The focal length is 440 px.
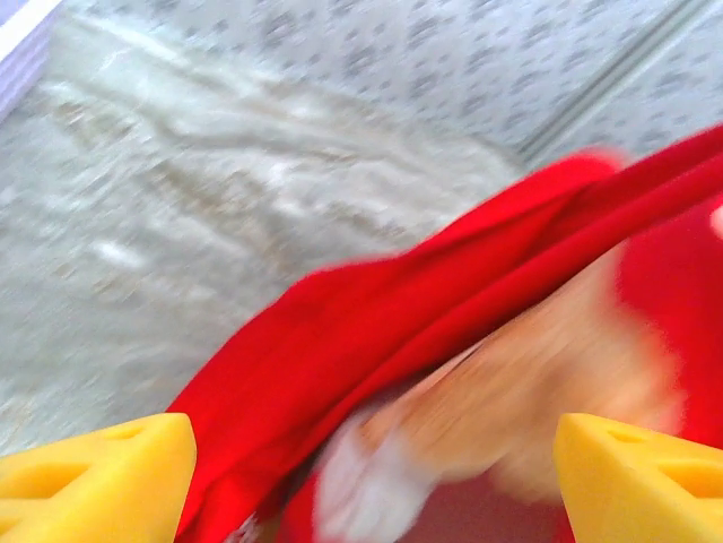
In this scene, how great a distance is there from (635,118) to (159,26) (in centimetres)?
70.7

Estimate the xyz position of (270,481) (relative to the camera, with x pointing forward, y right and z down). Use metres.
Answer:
(0.219, -0.048, 0.104)

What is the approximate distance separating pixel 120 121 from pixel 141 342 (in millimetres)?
189

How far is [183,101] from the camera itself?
40.0 centimetres

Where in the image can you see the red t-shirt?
(373, 317)

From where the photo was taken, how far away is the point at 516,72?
0.68m

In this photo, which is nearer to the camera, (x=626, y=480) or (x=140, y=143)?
(x=626, y=480)

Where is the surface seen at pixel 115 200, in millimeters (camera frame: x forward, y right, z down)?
(310, -177, -50)

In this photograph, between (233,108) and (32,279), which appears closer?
(32,279)

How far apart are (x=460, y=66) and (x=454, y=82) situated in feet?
0.09

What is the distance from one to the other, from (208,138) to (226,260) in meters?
0.13

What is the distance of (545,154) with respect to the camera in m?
0.84

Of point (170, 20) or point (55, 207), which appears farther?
point (170, 20)

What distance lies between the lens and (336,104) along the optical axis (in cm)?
54.3

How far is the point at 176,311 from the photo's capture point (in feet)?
0.96

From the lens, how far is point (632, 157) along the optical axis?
0.72m

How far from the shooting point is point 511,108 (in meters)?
0.75

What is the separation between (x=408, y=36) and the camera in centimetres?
55.8
